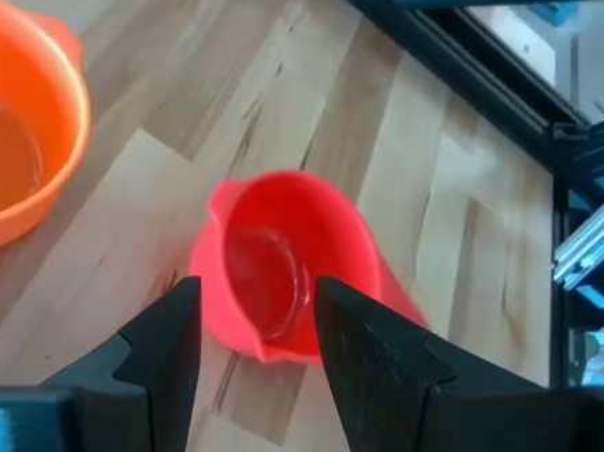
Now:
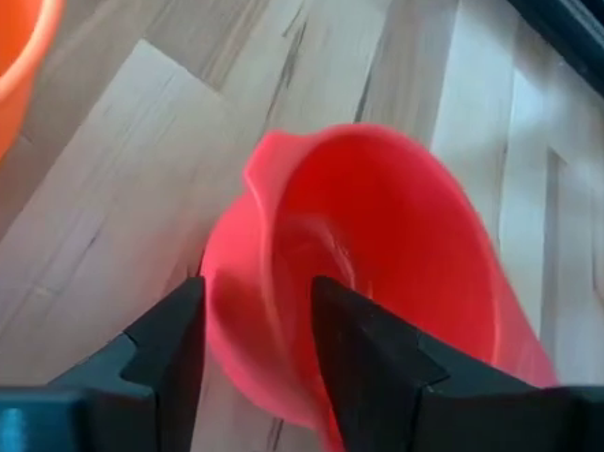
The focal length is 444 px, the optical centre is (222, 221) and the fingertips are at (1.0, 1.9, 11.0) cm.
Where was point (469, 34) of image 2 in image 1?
[401, 109]
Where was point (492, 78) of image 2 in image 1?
[420, 142]
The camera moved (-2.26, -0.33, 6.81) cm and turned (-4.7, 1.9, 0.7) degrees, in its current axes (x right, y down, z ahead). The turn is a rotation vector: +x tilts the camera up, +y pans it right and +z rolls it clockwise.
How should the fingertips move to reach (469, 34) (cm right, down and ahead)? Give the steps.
In image 1: (401, 109)
Lens distortion: small
With the camera's turn undone = (401, 109) rotated by (4.7, -1.9, -0.7) degrees = (387, 69)
Shift in x = 387 - 469 = -82 px
Pixels from centre = 387 - 222 = 165 px
Depth = (focal length × move right - pixels from centre × move ahead) / shift = (444 × (-2.26) - 165 × 6.81) / (-82) = (-1003.44 - 1123.65) / (-82) = -2127.09 / (-82) = 25.9 cm
Right of the camera ≈ 14.6 cm
Down from the camera ≈ -11.0 cm
Offset = (right, down, depth) - fingertips = (14.6, -11.0, 25.9) - (1.0, 1.9, 11.0) = (13.6, -12.9, 14.9) cm
Would closing now pinch that exact spot? no
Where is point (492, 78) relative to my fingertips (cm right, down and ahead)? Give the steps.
In image 1: (420, 142)
Lens distortion: small
With the camera's turn undone = (420, 142) rotated by (4.7, -1.9, -0.7) degrees = (405, 103)
Shift in x = 405 - 492 = -87 px
Pixels from centre = 405 - 222 = 183 px
Depth = (focal length × move right - pixels from centre × move ahead) / shift = (444 × (-2.26) - 183 × 6.81) / (-87) = (-1003.44 - 1246.23) / (-87) = -2249.67 / (-87) = 25.9 cm
Right of the camera ≈ 15.9 cm
Down from the camera ≈ -8.5 cm
Offset = (right, down, depth) - fingertips = (15.9, -8.5, 25.9) - (1.0, 1.9, 11.0) = (14.9, -10.4, 14.9) cm
Would closing now pinch that exact spot? no
